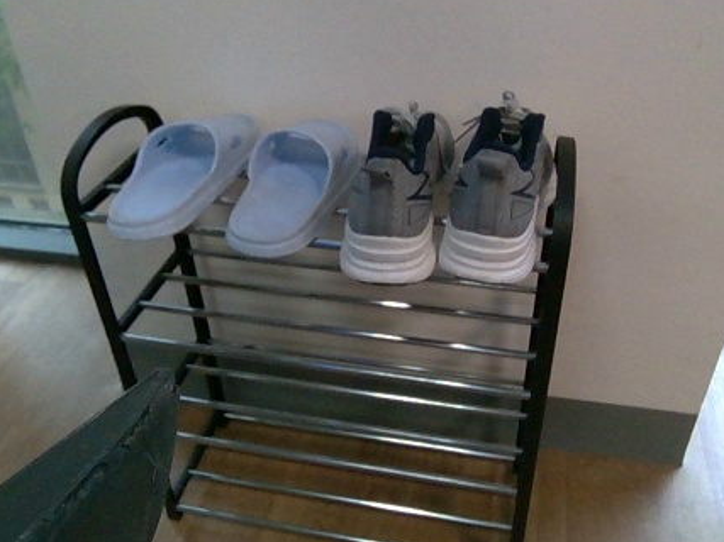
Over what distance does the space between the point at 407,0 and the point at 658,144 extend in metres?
0.283

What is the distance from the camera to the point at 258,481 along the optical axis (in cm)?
100.8

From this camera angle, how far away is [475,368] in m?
0.932

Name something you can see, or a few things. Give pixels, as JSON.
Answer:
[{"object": "shoe rack", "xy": [345, 339]}]

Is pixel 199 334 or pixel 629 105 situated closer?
pixel 629 105

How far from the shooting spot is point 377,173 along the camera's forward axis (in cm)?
58.0

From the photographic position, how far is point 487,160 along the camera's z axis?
0.550 m

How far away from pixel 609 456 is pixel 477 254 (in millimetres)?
547

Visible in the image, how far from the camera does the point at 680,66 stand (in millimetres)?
611

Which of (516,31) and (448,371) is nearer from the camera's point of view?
(516,31)

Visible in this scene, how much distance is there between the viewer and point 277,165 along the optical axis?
65.1cm

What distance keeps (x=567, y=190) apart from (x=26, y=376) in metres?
1.110

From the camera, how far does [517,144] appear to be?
56.2 cm

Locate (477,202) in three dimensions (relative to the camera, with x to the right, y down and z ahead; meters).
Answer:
(0.098, -0.058, 0.564)

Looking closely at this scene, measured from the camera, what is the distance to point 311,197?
2.033ft

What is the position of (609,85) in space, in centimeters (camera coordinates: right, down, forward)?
(23.5, -17.7, 62.1)

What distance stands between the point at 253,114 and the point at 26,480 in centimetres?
67.5

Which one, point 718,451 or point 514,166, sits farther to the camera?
point 718,451
